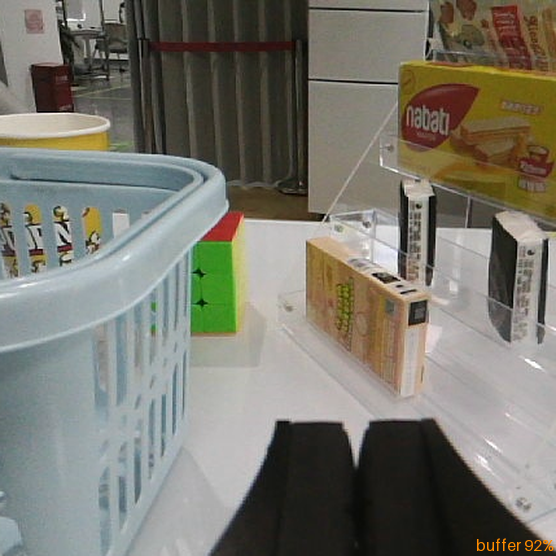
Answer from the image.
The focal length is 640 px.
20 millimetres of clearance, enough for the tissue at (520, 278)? no
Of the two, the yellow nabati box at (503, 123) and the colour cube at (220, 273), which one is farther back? the colour cube
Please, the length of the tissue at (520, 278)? roughly 83 millimetres
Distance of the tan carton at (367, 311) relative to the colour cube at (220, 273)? roughly 142 millimetres
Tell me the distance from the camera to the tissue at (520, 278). roughly 395 millimetres
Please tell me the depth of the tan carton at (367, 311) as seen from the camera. roughly 494 millimetres
